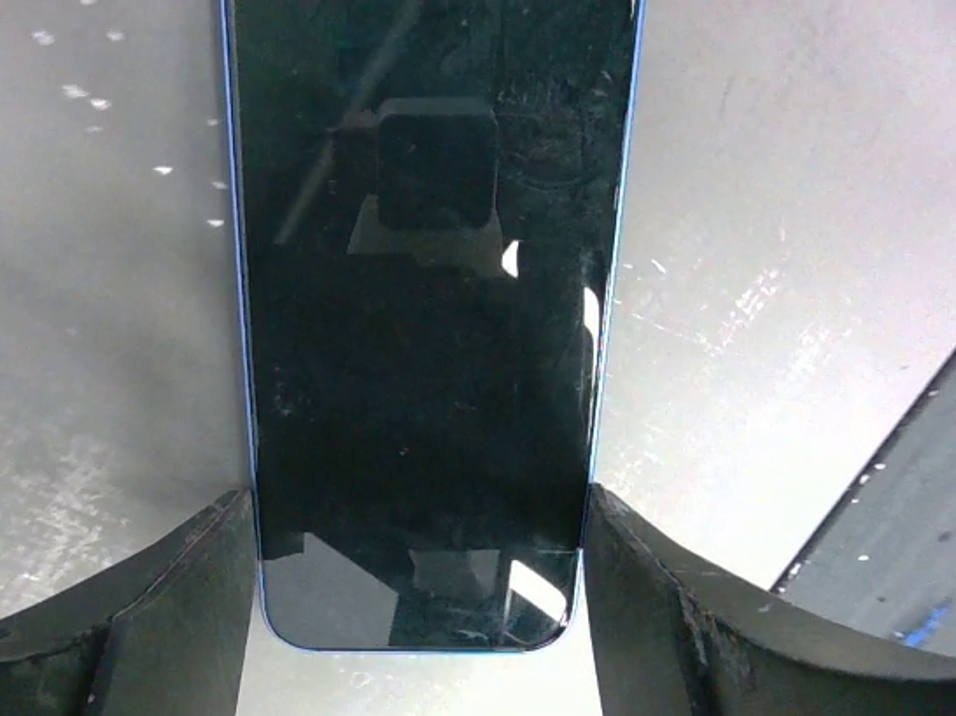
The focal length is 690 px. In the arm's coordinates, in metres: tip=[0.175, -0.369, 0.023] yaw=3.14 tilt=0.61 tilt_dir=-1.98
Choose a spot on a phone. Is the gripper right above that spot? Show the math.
Phone: pixel (431, 147)
Where the gripper would land: (419, 509)
Gap right in the image ≈ 0.001 m
Gap up in the image ≈ 0.073 m
Image right, in the arm's axes = (cos(yaw), sin(yaw)) = (cos(3.14), sin(3.14)) = (-1.000, 0.002)
Image up, in the arm's axes = (-sin(yaw), cos(yaw)) = (-0.002, -1.000)
Move = gap right × image right + gap up × image up = 0.001 × (-1.000, 0.002) + 0.073 × (-0.002, -1.000) = (-0.001, -0.073) m
New position = tip + move = (0.175, -0.369) + (-0.001, -0.073) = (0.174, -0.442) m
Distance to move = √((-0.001)² + (-0.073)²) = 0.073 m
Lined up (within 0.02 m)? 0.073 ≥ 0.02, so no
